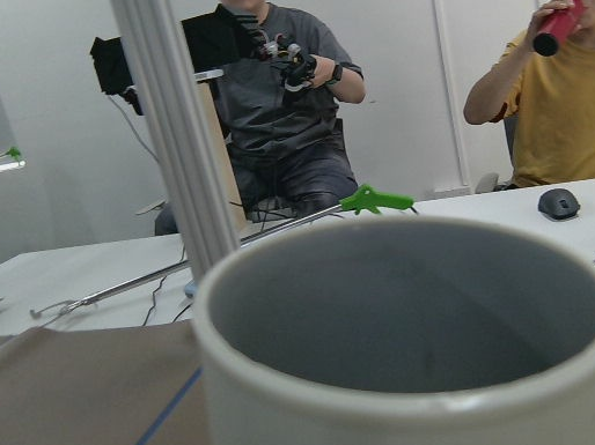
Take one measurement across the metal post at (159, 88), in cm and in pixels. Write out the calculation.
Real size ~ 6.6 cm
Edges: (139, 94), (194, 78)
Size in the image = sqrt((194 - 139)**2 + (94 - 78)**2) = 57 px
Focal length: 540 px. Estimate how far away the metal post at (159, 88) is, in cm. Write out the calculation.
Depth = focal length * real size / size in the image = 540 * 6.6 / 57 = 62.5 cm
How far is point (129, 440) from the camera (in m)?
0.514
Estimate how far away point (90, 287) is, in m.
1.239
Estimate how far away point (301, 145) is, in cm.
167.4
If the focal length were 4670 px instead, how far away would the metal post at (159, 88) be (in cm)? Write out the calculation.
Depth = focal length * real size / size in the image = 4670 * 6.6 / 57 = 540.7 cm
